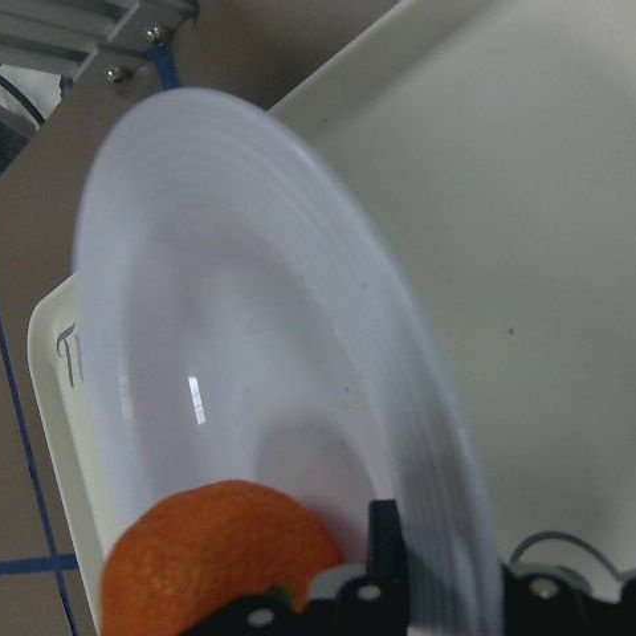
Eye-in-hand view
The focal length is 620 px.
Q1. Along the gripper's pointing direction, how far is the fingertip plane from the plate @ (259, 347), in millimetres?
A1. 50 mm

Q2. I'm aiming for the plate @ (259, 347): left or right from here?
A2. left

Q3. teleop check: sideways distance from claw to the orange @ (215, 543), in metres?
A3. 0.054 m left

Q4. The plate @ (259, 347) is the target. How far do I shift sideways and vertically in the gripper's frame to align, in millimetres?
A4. 50 mm left; 42 mm up

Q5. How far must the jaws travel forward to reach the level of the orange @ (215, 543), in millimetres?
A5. 5 mm

